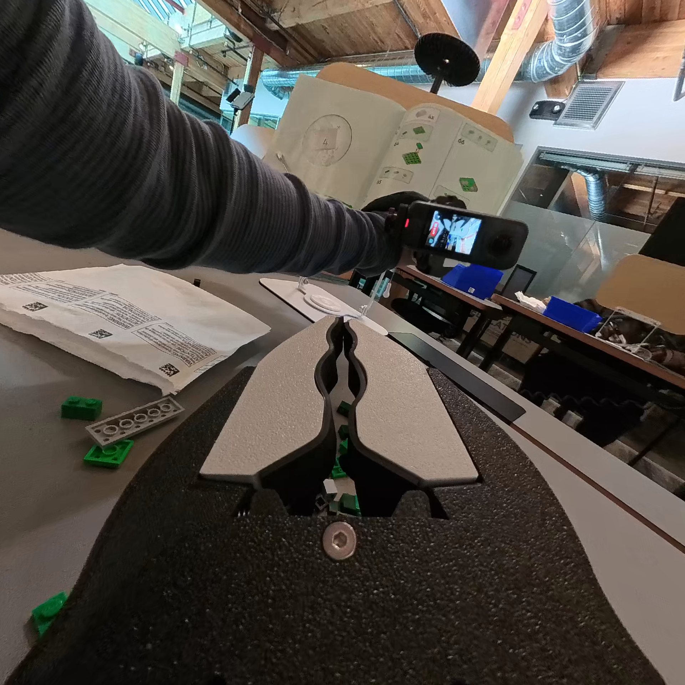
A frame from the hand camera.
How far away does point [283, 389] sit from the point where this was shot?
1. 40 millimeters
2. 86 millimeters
2
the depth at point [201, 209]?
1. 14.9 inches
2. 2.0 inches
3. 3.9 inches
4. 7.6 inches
4
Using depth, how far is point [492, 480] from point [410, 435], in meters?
0.020 meters.
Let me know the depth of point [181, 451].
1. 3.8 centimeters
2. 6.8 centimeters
2
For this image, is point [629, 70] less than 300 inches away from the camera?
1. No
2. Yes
2
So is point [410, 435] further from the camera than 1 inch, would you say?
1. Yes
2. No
1
